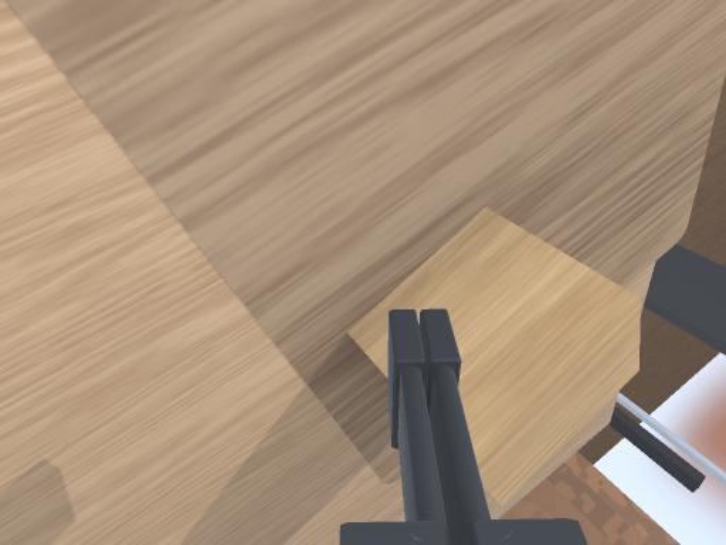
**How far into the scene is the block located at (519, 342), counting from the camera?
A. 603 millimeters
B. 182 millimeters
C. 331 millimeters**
B

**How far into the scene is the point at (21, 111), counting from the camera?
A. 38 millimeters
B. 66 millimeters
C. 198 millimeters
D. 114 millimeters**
D

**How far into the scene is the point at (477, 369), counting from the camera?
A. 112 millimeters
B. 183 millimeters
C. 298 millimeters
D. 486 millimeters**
B

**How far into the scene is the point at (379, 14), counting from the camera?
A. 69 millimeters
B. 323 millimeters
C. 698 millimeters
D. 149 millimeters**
D

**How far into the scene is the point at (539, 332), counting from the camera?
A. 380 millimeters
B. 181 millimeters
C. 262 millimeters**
B

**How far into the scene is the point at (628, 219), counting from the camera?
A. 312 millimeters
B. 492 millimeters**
A

